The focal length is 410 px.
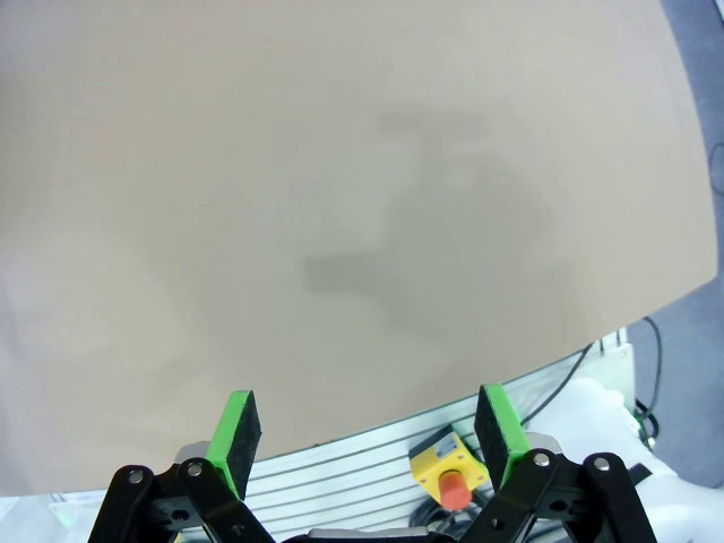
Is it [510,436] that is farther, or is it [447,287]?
[447,287]

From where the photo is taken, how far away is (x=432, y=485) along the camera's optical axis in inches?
18.48

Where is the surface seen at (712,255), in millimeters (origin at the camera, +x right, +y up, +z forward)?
(378, 26, 324)

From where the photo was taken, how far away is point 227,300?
0.32 meters

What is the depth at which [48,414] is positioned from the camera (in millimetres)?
353

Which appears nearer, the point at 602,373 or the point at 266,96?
the point at 266,96

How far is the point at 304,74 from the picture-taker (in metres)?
0.28

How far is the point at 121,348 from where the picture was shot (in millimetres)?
333

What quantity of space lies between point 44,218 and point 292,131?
25.0 cm

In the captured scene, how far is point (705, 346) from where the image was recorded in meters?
1.35

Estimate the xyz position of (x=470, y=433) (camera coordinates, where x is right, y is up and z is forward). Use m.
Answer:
(0.148, -0.209, 0.517)

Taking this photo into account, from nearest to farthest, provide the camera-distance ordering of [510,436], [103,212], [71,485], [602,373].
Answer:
[510,436], [103,212], [71,485], [602,373]

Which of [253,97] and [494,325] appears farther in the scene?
[494,325]

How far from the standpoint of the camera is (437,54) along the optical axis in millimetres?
278

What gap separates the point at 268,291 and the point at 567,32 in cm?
33.4

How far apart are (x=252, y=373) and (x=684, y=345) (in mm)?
1795

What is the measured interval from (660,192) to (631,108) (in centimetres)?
8.4

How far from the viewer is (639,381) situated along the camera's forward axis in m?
1.38

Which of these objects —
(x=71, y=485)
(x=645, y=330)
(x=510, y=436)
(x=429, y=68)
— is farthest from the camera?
(x=645, y=330)

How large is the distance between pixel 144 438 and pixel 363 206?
0.32 metres

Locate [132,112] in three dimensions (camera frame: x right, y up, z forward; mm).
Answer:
(-187, 137, 281)

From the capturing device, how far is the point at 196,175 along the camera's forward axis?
0.975 ft

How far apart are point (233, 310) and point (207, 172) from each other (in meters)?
0.11
